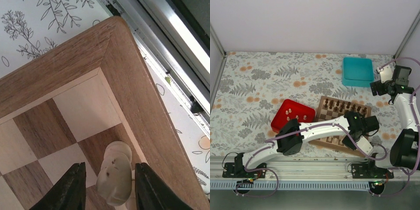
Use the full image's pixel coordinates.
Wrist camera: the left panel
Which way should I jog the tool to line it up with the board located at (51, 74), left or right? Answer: That's left.
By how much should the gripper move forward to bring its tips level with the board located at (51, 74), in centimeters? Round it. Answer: About 3 cm, forward only.
